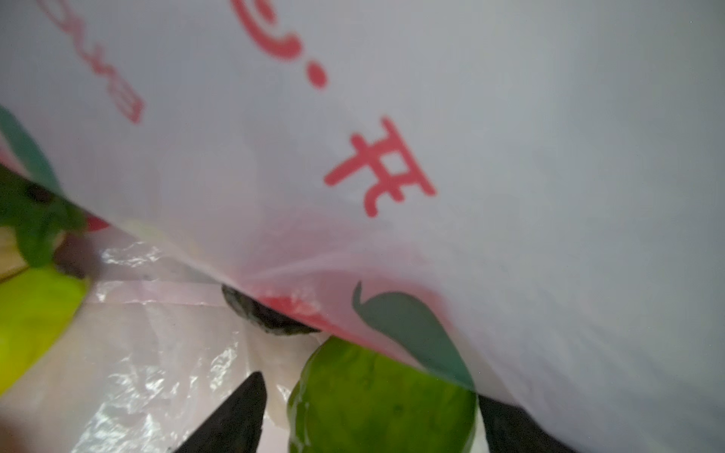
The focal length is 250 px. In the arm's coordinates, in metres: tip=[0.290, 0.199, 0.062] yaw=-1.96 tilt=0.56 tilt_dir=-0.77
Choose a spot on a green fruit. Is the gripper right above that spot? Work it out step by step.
Green fruit: at (333, 416)
Going straight down, the gripper lands at: (365, 377)
Offset right in the image ≈ -0.014 m
Offset up in the image ≈ 0.001 m
Image right, in the arm's axes = (cos(yaw), sin(yaw)) = (cos(-1.96), sin(-1.96)) = (-0.379, -0.925)
Image up, in the arm's axes = (-sin(yaw), cos(yaw)) = (0.925, -0.379)
Move = offset right * image right + offset up * image up = -0.014 * (-0.379, -0.925) + 0.001 * (0.925, -0.379) = (0.006, 0.013) m
New position = tip + move = (0.290, 0.199) + (0.006, 0.013) = (0.296, 0.212) m
Length of the move = sqrt(0.006^2 + 0.013^2) = 0.014 m
Lined up (within 0.02 m)? 0.014 < 0.02, so yes
